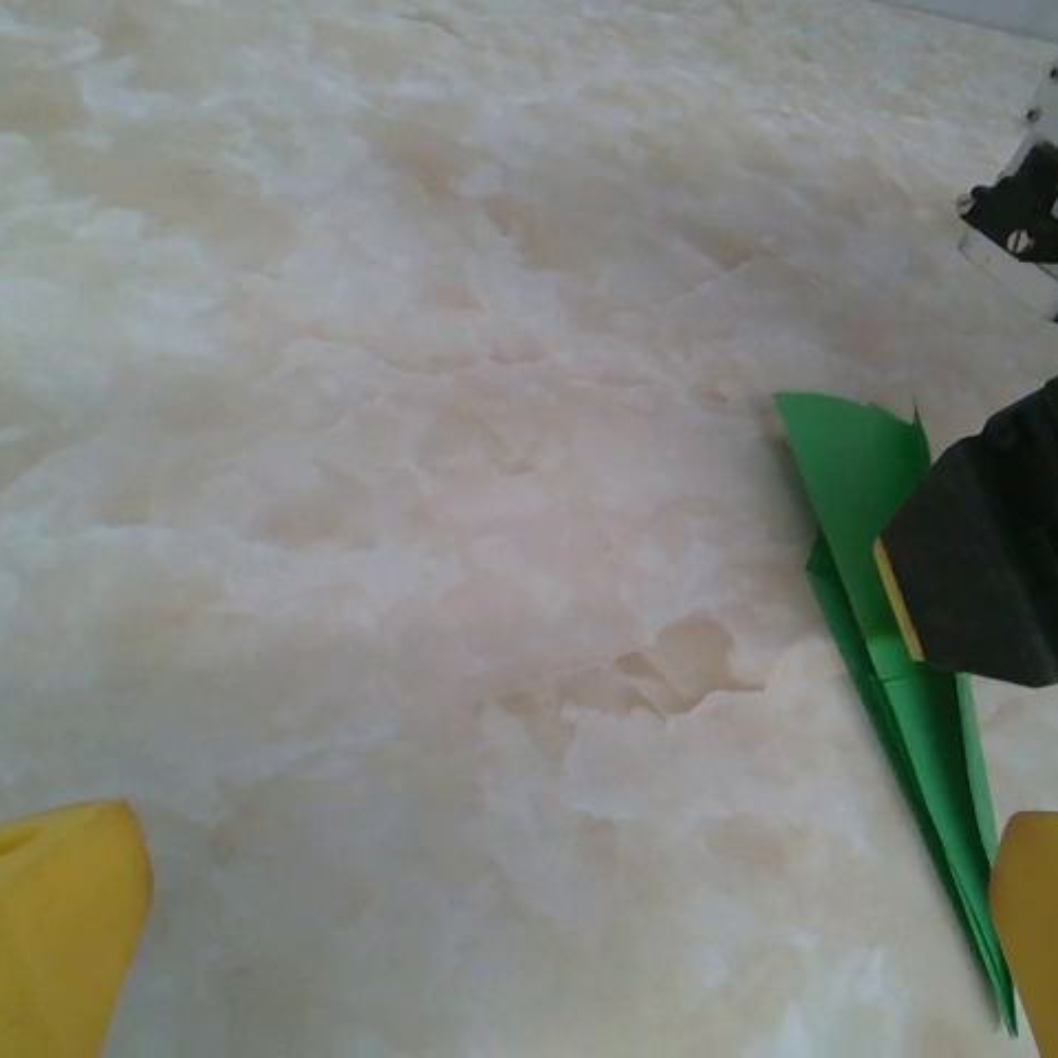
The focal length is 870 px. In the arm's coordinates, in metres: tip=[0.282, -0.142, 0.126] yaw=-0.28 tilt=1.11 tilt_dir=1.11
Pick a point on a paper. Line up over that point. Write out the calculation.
Paper: at (909, 706)
Where the gripper would land: (382, 993)
Gap right in the picture ≈ 0.144 m
Gap up in the picture ≈ 0.084 m
Picture right, in the arm's axes = (cos(yaw), sin(yaw)) = (cos(-0.28), sin(-0.28)) = (0.961, -0.276)
Picture up, in the arm's axes = (-sin(yaw), cos(yaw)) = (0.276, 0.961)
Move = gap right * picture right + gap up * picture up = 0.144 * (0.961, -0.276) + 0.084 * (0.276, 0.961) = (0.162, 0.041) m
Target = tip + move = (0.282, -0.142) + (0.162, 0.041) = (0.444, -0.101) m
Length of the move = sqrt(0.162^2 + 0.041^2) = 0.167 m
Already lined up (within 0.02 m)? 0.167 >= 0.02, so no
